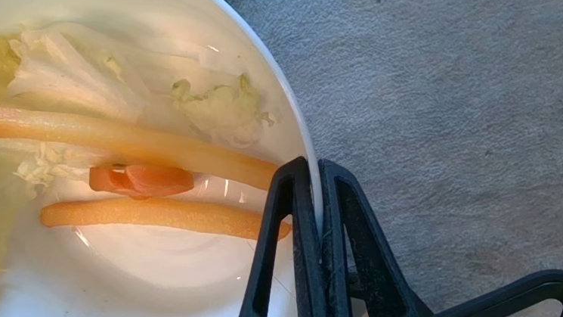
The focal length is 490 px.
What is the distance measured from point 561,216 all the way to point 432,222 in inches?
7.18

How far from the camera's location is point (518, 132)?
70.7 centimetres

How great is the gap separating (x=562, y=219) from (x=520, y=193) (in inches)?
2.81

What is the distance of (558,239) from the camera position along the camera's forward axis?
2.361ft

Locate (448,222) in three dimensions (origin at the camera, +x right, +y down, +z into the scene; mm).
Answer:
(258, 99, 751)

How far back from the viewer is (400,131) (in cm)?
74.2

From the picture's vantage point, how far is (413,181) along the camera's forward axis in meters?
0.75

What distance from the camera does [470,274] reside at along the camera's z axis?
0.76 m

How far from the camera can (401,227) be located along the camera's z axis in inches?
30.25

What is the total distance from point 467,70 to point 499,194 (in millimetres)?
189

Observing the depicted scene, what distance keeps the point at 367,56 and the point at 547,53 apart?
0.25m

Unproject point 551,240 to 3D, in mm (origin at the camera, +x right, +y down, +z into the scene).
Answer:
(403, 123, 722)

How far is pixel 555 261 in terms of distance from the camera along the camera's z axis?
0.72m

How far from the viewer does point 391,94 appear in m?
0.74
